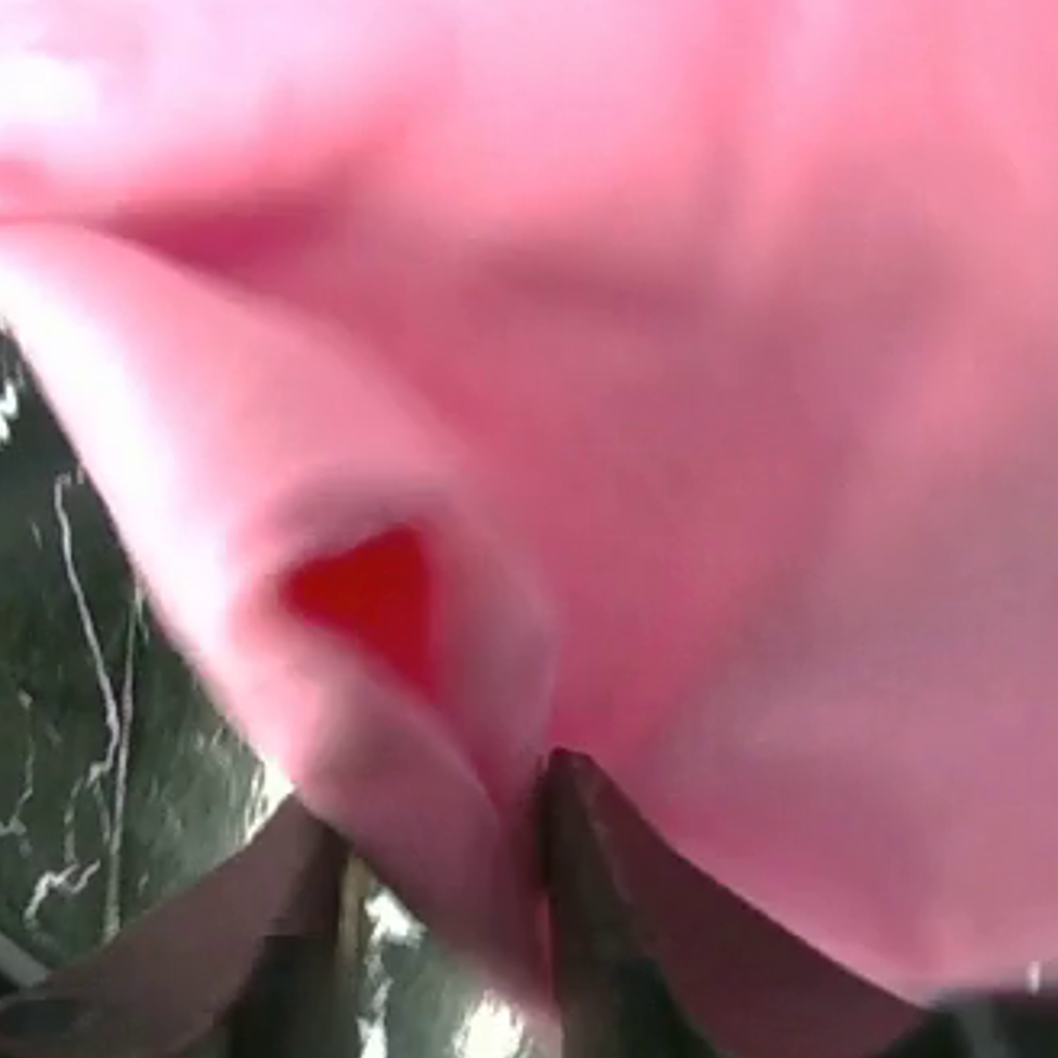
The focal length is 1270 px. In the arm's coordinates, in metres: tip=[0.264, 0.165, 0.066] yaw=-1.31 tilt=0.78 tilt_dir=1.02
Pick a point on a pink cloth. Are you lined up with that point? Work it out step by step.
Pink cloth: at (814, 324)
Spot straight below the gripper: (593, 687)
Gap right in the image ≈ 0.021 m
Gap up in the image ≈ 0.049 m
Image right, in the arm's axes = (cos(yaw), sin(yaw)) = (cos(-1.31), sin(-1.31)) = (0.258, -0.966)
Image up, in the arm's axes = (-sin(yaw), cos(yaw)) = (0.966, 0.258)
Move = gap right * image right + gap up * image up = 0.021 * (0.258, -0.966) + 0.049 * (0.966, 0.258) = (0.053, -0.008) m
Goal = tip + move = (0.264, 0.165) + (0.053, -0.008) = (0.317, 0.157) m
Distance to move = sqrt(0.053^2 + (-0.008)^2) = 0.054 m
Lined up (within 0.02 m)? 0.054 >= 0.02, so no
